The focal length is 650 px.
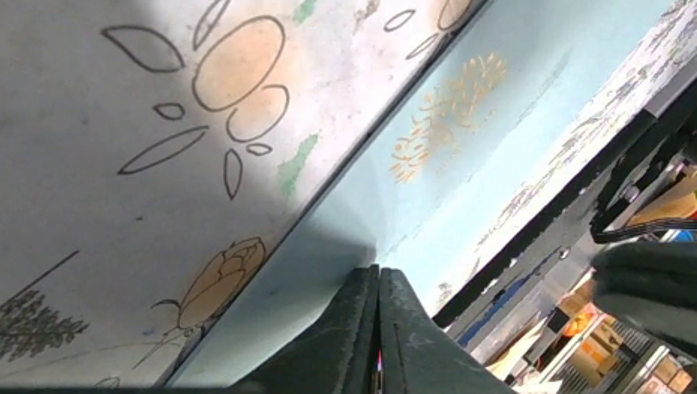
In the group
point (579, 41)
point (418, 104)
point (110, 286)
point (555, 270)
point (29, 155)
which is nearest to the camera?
point (29, 155)

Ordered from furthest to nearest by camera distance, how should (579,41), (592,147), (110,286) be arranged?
(592,147) → (579,41) → (110,286)

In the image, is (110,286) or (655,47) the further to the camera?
(655,47)

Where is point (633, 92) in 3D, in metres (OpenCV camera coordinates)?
(0.116, -0.043, 0.255)

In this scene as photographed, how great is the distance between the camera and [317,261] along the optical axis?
0.127m

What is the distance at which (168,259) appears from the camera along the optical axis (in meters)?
0.089

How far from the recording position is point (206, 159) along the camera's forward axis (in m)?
0.080

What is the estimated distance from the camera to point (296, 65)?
8.1cm

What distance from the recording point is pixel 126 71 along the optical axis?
0.062 m

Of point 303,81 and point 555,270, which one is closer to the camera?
point 303,81

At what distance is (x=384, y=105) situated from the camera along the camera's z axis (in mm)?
106

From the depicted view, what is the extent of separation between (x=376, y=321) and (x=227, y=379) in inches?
1.58

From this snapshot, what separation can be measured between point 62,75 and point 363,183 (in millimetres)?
68

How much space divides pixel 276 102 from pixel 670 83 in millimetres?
294

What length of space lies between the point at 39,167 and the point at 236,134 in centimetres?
2.5

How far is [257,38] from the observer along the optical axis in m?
0.072

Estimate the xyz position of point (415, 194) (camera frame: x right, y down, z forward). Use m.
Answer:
(0.015, -0.001, 0.144)

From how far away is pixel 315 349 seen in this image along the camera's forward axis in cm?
9.4

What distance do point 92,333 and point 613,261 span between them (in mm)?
89

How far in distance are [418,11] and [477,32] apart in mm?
21

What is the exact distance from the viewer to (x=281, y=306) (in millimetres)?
129

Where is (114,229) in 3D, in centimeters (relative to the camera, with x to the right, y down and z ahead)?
(-2.7, 0.4, 7.7)

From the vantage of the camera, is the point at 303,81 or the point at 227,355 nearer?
the point at 303,81
